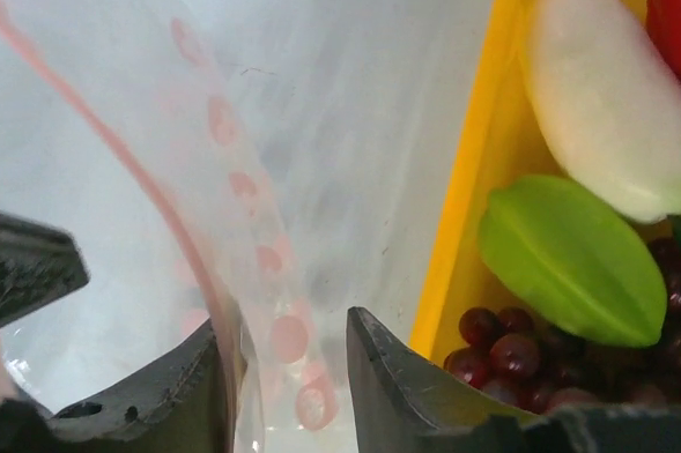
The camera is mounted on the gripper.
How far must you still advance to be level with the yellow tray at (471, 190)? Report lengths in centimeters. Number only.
9.2

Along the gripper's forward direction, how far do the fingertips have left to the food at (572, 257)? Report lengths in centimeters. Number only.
5.8

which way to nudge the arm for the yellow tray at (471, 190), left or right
right

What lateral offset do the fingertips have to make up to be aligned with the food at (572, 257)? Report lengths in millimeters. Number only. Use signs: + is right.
123

